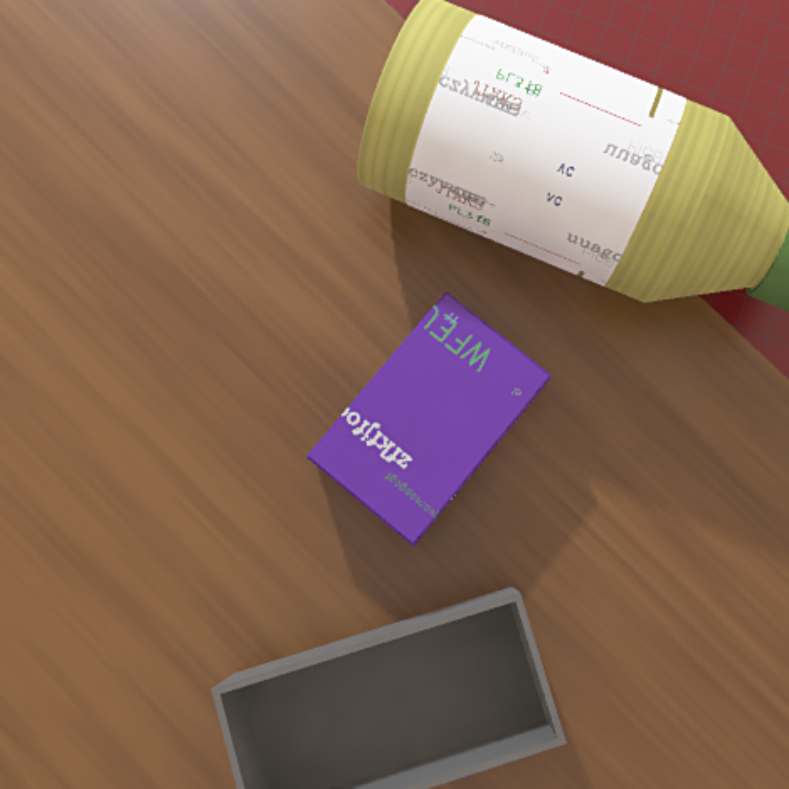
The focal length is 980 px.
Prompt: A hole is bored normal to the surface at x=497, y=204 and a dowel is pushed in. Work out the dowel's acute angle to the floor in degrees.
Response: 30°

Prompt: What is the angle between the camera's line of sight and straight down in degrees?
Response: 8°

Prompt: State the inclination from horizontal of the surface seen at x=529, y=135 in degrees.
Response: 16°

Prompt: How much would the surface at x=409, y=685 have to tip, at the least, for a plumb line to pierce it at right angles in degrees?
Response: 0°

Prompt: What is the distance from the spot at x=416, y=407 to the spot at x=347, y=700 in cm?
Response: 8.9 cm

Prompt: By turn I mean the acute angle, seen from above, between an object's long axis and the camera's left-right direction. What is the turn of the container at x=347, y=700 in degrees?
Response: 16°

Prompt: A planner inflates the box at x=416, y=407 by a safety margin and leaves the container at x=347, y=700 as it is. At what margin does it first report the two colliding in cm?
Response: 2.0 cm

